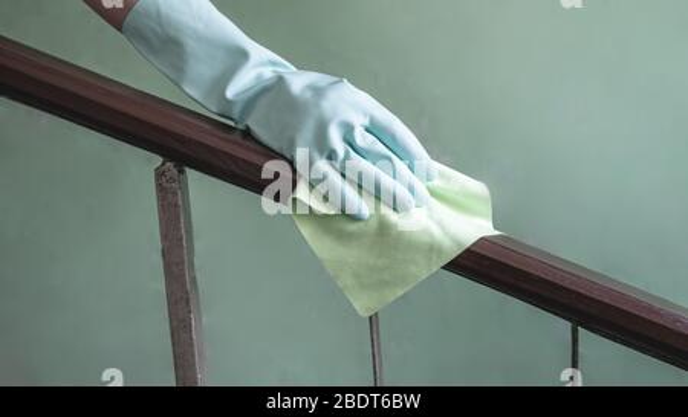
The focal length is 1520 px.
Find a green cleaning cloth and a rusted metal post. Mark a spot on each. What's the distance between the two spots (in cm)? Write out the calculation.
Green cleaning cloth: pixel (395, 239), depth ≈ 146.6 cm
Rusted metal post: pixel (179, 275), depth ≈ 147.8 cm
Offset in the image plane ≈ 21.2 cm
Depth offset = 147.8 − 146.6 = 1.2 cm
Straight-line distance = √(offset in the image plane² + depth offset²) = √(21.2² + 1.2²) = 21.2 cm
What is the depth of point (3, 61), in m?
1.395
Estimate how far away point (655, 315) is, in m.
1.415
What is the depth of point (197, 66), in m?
1.524
